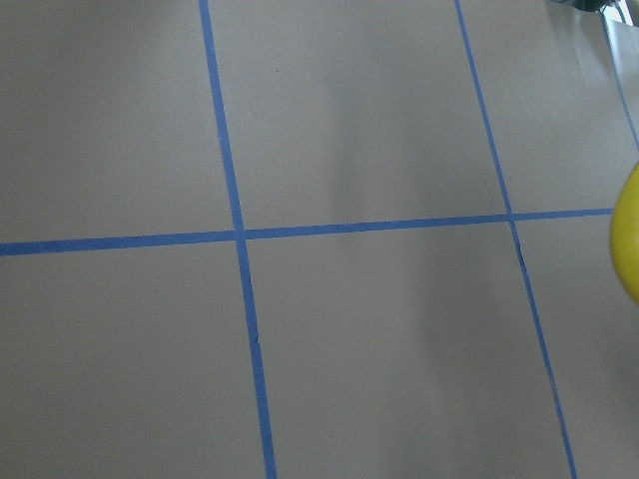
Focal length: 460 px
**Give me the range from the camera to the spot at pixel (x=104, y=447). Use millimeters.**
359 mm

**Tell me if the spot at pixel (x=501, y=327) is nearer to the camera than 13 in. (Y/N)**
N

